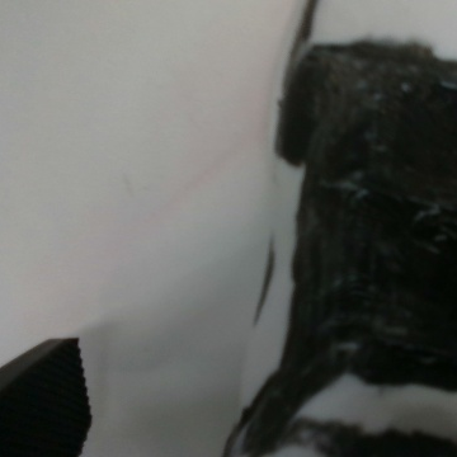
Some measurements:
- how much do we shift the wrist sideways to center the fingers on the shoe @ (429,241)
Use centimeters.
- right: 1.4 centimeters
